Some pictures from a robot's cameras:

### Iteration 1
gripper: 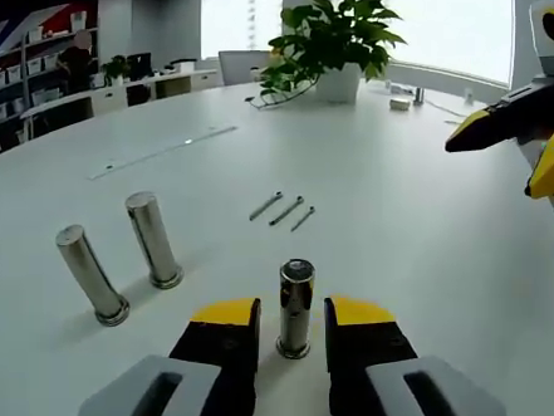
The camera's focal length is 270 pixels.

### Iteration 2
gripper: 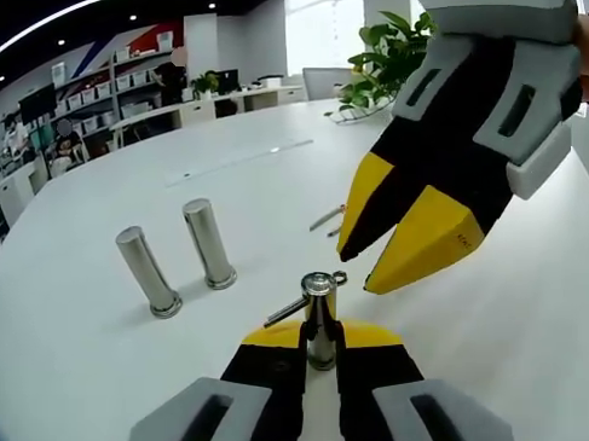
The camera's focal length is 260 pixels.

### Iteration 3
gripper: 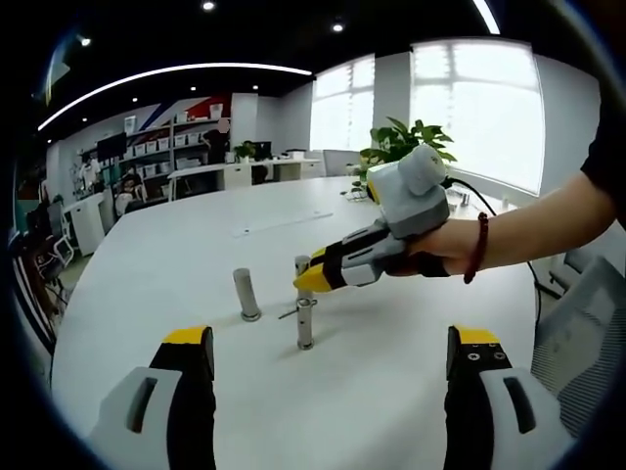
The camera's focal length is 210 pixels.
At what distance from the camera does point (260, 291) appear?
It's about 0.28 m away.
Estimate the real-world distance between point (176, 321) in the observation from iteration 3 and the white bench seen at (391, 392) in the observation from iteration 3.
It comes to 0.26 m.
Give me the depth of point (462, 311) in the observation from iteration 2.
I'd estimate 0.14 m.
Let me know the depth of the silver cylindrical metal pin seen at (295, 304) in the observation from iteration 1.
Maybe 0.10 m.
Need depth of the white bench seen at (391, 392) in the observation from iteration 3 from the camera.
That's 0.15 m.
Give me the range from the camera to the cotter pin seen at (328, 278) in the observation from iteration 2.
Roughly 0.10 m.
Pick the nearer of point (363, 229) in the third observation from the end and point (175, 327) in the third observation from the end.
Point (175, 327) in the third observation from the end, by the look of it.
